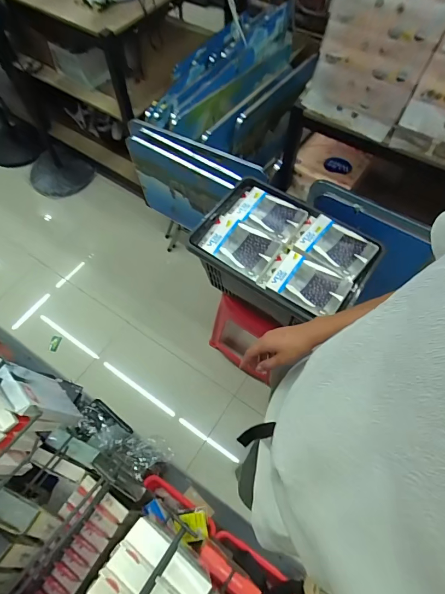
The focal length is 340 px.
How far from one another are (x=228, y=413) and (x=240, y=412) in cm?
5.6

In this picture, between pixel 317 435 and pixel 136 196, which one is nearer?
pixel 317 435

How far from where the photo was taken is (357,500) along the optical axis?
310 mm

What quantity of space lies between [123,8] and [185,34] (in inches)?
24.97

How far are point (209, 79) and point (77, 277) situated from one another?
1164mm

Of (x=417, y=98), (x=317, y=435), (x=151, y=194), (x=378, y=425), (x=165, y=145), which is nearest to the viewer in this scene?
(x=378, y=425)

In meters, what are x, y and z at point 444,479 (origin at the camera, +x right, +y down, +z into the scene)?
(0.148, 0.122, 0.230)

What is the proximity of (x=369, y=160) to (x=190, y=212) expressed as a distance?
72.0cm

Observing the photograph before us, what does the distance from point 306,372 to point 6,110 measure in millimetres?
2540

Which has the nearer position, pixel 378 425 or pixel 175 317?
pixel 378 425

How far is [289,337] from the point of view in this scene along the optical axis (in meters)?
0.603

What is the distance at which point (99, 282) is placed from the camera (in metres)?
1.896

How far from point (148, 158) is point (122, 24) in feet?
1.527

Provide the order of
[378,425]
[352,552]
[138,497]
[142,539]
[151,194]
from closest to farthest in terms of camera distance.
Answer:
[352,552]
[378,425]
[142,539]
[138,497]
[151,194]

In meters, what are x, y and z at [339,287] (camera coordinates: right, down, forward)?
(0.301, -0.025, 0.890)

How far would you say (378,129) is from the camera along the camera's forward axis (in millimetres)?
913

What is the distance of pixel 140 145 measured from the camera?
4.250ft

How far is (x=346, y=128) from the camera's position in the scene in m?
0.999

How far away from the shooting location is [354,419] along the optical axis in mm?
367

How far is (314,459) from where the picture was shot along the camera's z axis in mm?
395

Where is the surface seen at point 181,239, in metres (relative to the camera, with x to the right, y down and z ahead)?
(-0.230, -0.322, 1.924)

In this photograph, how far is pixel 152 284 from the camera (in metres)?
1.887
